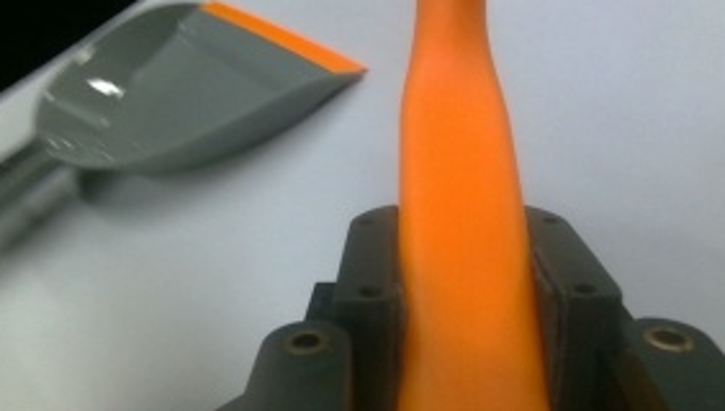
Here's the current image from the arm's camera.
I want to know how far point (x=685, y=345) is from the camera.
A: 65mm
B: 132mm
A

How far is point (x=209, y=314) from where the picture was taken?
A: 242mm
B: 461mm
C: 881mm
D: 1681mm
A

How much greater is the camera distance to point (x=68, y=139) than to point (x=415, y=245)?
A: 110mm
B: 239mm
B

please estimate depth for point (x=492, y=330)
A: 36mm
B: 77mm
B

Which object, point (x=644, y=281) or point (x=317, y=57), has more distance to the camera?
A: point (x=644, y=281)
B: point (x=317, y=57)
B

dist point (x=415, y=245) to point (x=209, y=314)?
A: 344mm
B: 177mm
B

